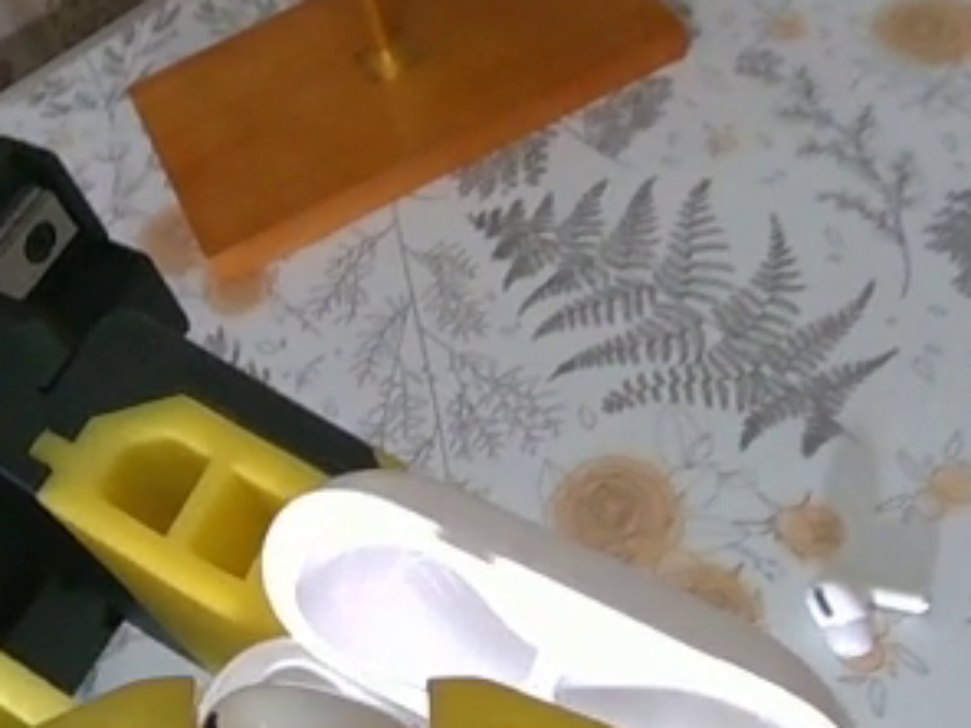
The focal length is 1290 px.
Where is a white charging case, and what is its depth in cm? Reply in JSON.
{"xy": [405, 585], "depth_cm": 12.6}
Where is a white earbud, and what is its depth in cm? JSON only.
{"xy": [844, 611], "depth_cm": 35.6}
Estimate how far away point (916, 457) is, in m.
0.389
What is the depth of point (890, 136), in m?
0.467
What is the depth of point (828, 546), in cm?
38.0
